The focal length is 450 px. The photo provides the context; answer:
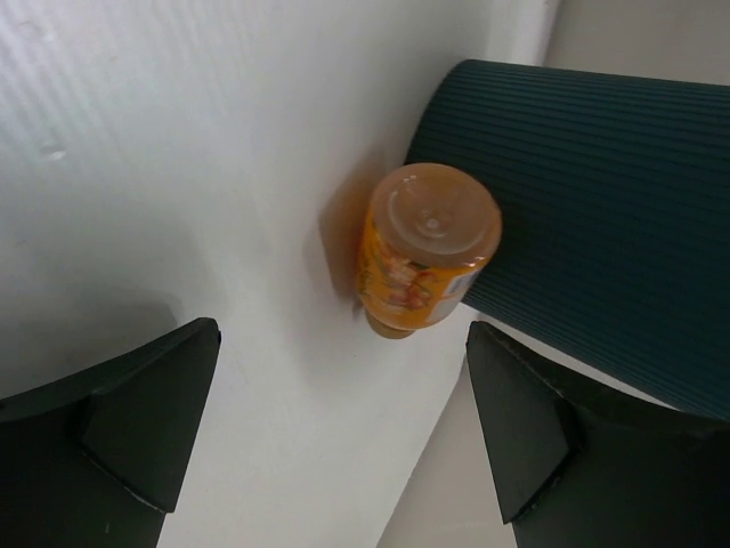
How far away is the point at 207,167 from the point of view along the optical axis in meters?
0.14

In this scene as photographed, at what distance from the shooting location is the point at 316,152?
19.1 cm

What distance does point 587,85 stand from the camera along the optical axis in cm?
25.1

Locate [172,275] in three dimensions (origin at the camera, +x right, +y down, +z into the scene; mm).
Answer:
(-60, -1, 146)

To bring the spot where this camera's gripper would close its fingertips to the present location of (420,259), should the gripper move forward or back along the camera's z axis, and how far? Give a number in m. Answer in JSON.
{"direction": "forward", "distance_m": 0.049}

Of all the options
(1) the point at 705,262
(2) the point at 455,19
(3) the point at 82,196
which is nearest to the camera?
(3) the point at 82,196

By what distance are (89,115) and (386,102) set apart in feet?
0.51

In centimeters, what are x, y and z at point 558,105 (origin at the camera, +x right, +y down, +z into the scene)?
(11.3, -9.7, 24.9)

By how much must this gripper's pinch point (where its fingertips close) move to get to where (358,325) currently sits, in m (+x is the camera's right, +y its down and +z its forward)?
(0.007, 0.017, 0.166)

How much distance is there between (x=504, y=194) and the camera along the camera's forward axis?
0.26 metres

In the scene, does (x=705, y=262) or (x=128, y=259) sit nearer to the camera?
(x=128, y=259)

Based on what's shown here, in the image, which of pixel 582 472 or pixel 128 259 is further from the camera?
pixel 128 259

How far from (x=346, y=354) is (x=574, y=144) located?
0.19 meters

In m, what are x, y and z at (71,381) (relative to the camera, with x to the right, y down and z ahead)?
(-0.058, 0.021, 0.090)

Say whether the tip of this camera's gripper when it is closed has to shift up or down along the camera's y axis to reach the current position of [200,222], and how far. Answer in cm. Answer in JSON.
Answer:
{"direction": "up", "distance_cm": 3.5}

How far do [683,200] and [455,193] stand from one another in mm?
108

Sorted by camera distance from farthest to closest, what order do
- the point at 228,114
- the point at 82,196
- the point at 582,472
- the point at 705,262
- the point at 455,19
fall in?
the point at 455,19 → the point at 705,262 → the point at 228,114 → the point at 82,196 → the point at 582,472

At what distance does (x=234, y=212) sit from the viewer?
0.16 meters

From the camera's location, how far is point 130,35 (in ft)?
0.35

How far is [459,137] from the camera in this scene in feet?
0.88

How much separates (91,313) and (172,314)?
3.0 centimetres

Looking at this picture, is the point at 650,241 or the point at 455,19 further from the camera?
the point at 455,19

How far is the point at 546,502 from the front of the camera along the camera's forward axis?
88 millimetres

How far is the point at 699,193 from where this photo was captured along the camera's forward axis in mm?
209

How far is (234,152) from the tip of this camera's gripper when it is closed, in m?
0.07

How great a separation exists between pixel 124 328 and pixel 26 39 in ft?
0.26

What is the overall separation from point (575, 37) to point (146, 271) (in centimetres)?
56.0
